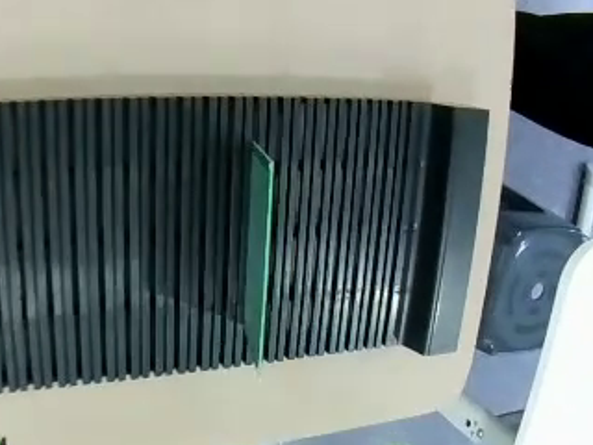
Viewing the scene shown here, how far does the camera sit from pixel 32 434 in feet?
1.34

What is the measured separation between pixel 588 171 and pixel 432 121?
1.56 metres

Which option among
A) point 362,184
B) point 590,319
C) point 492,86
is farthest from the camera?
point 590,319

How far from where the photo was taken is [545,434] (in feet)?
2.17

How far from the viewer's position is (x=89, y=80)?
371 millimetres

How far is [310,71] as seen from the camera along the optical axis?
1.406 ft

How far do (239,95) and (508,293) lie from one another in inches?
38.46

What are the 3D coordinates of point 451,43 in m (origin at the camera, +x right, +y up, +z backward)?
(0.116, 0.131, -0.470)

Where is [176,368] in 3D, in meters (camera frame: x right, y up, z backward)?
(-0.077, -0.095, -0.421)

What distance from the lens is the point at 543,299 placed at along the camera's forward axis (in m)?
1.30

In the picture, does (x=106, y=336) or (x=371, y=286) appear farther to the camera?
(x=371, y=286)

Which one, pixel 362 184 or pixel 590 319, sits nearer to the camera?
pixel 362 184

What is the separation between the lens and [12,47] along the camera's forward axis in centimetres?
34.6

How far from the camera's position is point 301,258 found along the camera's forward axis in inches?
17.13

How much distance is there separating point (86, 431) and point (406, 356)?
25.8 centimetres

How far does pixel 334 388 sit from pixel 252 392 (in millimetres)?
69

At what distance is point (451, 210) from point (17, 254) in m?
0.28

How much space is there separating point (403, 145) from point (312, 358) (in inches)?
6.63

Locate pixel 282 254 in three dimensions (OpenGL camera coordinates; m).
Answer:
(-0.009, -0.021, -0.431)

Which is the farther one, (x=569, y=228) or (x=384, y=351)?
(x=569, y=228)

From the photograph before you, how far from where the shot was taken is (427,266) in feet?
1.53

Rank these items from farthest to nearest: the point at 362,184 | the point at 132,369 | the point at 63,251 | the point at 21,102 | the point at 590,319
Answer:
the point at 590,319 → the point at 362,184 → the point at 132,369 → the point at 63,251 → the point at 21,102

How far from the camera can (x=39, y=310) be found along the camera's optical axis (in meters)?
0.37
